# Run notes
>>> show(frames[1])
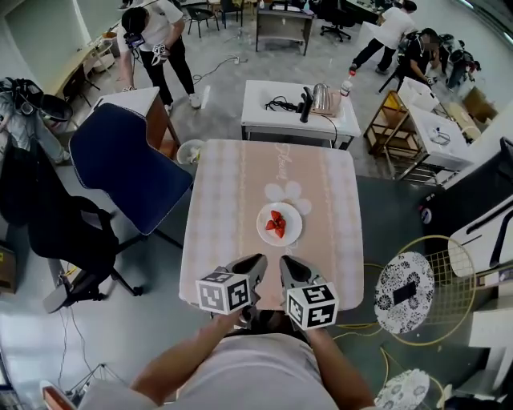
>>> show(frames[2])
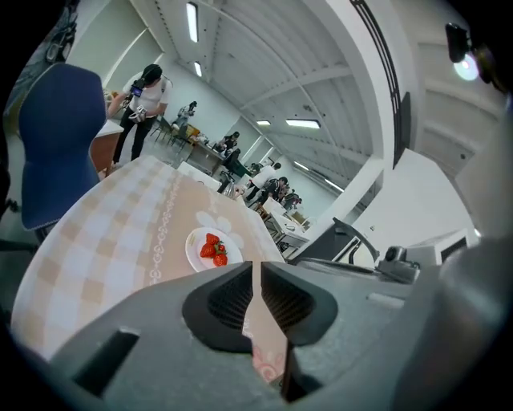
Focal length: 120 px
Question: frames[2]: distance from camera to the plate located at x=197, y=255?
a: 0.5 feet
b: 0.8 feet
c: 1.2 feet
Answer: b

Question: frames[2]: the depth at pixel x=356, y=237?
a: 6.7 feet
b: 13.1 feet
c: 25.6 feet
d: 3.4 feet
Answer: d

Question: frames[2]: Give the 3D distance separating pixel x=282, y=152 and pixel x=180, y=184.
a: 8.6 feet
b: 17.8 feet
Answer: b

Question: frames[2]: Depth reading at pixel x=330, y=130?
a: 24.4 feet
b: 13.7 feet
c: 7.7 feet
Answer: c

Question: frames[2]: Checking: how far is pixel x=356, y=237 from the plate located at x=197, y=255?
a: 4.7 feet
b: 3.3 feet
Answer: a

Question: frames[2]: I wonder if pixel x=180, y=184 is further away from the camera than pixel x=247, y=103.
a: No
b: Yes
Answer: a

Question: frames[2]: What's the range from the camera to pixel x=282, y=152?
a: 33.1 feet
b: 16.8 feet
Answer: b

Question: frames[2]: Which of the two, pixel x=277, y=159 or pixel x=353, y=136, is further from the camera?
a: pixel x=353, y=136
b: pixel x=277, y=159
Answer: b

